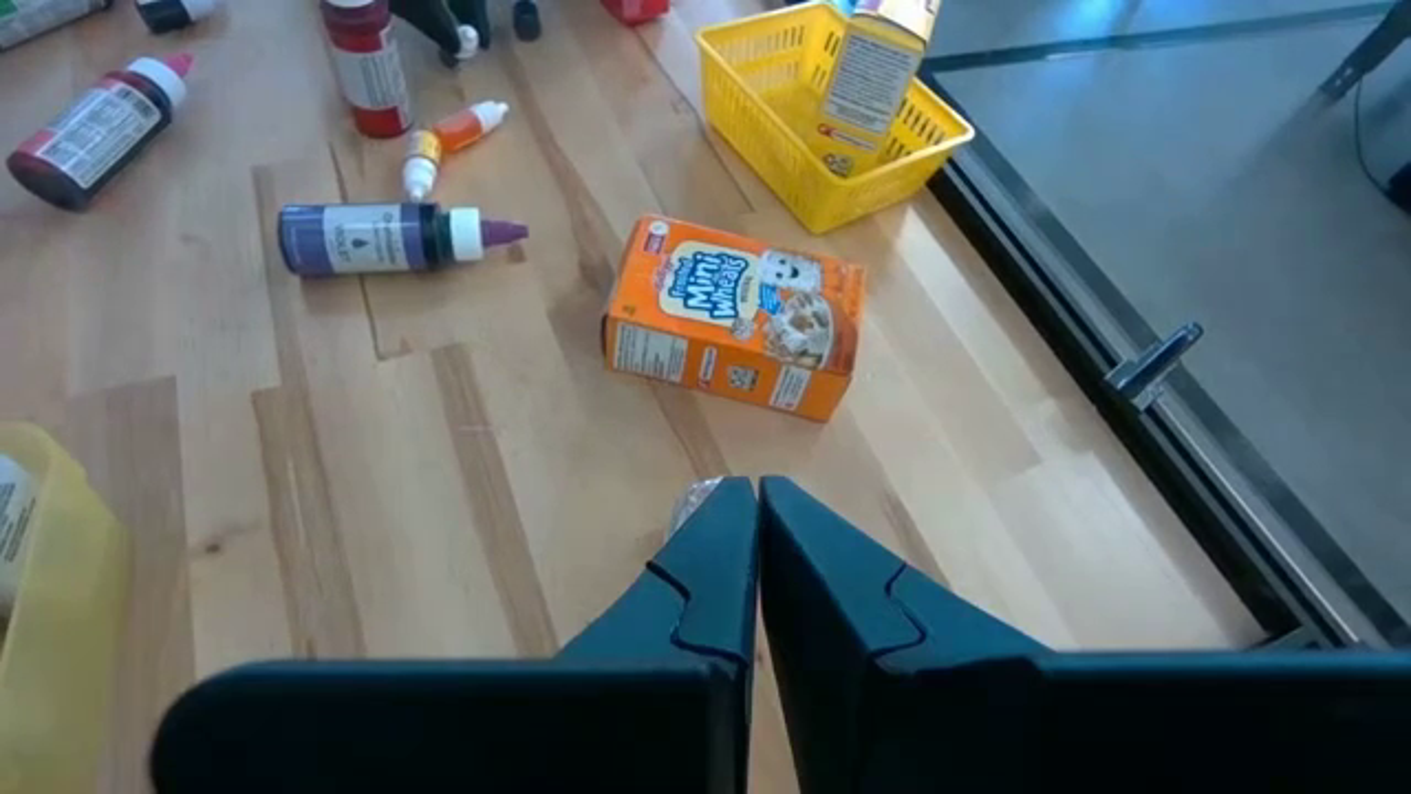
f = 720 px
Please, the length of the purple-capped bottle at (340, 239)?
A) 0.03m
B) 0.12m
C) 0.06m
-> B
How long is the orange box at its longest point?
A) 0.08m
B) 0.17m
C) 0.12m
D) 0.06m
-> C
Measure the width of the orange box from the image.
A) 0.05m
B) 0.03m
C) 0.13m
D) 0.08m
-> D
What's the purple-capped bottle at (340, 239)'s width?
A) 0.13m
B) 0.06m
C) 0.03m
D) 0.24m
-> C
Range to the tiny bottle at (91, 142)?
A) 0.36m
B) 0.58m
-> A
